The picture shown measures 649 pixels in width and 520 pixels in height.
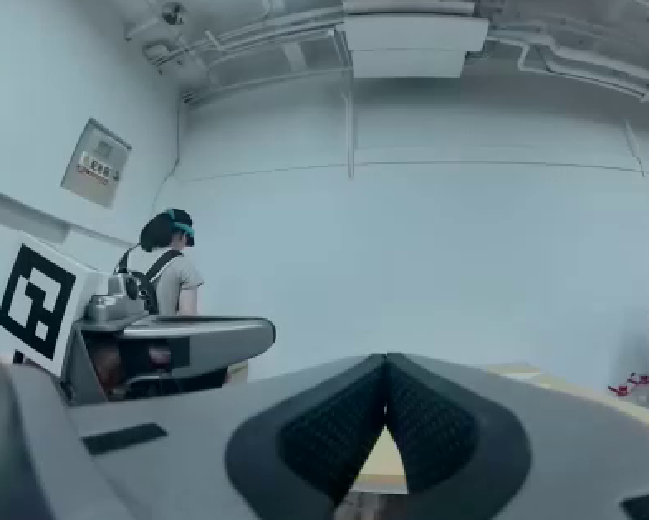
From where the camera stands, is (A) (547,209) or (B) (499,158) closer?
(A) (547,209)

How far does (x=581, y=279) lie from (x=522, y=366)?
748mm

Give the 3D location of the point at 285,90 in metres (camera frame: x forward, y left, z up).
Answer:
(2.037, 0.422, 1.530)

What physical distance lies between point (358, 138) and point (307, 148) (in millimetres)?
405

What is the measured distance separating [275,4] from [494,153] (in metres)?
1.99

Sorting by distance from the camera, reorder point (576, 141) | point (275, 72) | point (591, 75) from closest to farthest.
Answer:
point (591, 75)
point (576, 141)
point (275, 72)

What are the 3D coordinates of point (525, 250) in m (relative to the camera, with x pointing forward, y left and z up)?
(1.267, -1.259, 0.027)

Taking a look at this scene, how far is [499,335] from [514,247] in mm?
566

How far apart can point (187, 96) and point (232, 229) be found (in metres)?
1.52

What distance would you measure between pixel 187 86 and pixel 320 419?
116.28 inches

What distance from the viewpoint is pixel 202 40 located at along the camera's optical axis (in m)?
1.57

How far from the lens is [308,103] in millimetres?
1930

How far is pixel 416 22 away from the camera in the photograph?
3.590 ft

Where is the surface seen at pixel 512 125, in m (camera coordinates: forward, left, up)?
(1.404, -1.414, 1.035)

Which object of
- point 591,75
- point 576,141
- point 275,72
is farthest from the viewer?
point 275,72

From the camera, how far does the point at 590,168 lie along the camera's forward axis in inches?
45.44

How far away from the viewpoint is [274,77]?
1940 millimetres

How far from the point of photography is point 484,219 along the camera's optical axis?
1.38 meters

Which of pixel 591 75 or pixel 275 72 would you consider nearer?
pixel 591 75

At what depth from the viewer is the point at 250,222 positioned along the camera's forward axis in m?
1.86

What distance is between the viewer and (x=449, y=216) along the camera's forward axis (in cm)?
145.1

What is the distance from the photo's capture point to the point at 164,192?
2.13m

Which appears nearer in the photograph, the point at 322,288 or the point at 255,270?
the point at 322,288
